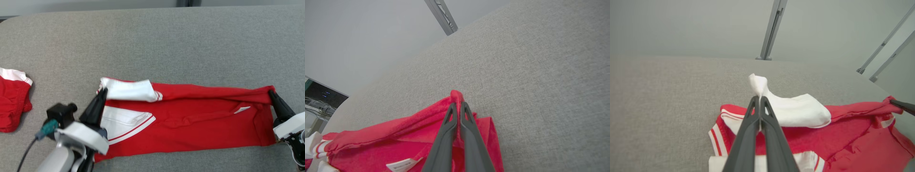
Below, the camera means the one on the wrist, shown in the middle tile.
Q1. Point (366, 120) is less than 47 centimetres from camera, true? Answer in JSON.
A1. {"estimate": true}

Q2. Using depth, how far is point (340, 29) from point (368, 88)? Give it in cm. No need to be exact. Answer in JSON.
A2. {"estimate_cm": 40}

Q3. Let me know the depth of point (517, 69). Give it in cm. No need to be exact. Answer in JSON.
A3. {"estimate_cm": 15}

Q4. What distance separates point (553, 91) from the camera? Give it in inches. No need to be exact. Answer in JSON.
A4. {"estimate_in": 5}

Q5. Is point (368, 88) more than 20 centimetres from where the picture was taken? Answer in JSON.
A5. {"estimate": true}

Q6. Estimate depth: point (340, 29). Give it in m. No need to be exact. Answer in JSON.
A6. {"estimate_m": 0.53}

